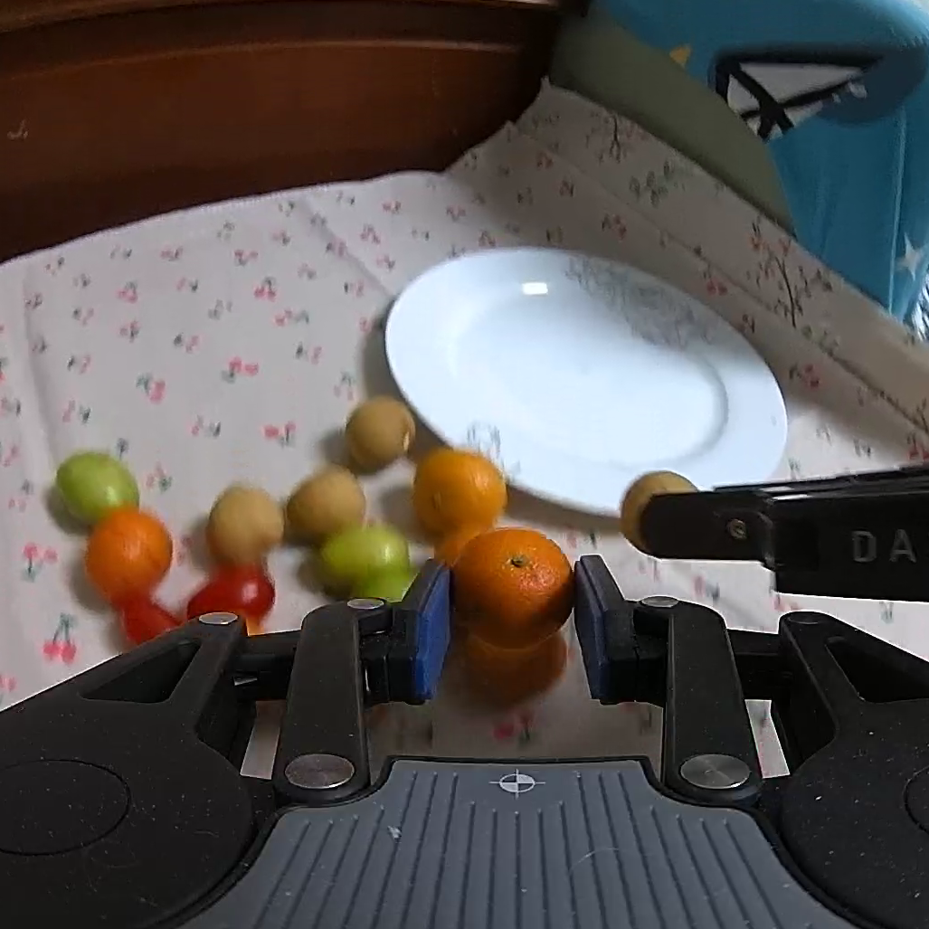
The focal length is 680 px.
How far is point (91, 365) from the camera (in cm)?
27.4
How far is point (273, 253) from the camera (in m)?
0.37
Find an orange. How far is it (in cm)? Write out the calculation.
Pixel: (509, 576)
Opposite edges: (512, 528), (512, 648)
Span in pixels = 648 - 528 = 120 px
True span: about 2.6 cm
Depth = focal length * true span / span in pixels = 680 * 2.6 / 120 = 14.7 cm
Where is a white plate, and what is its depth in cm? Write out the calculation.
Pixel: (574, 368)
Opposite edges: (401, 294), (773, 471)
Span in pixels = sqrt((773 - 401)^2 + (471 - 294)^2) = 412 px
True span: about 20.6 cm
Depth = focal length * true span / span in pixels = 680 * 20.6 / 412 = 34.0 cm
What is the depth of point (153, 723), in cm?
6.3
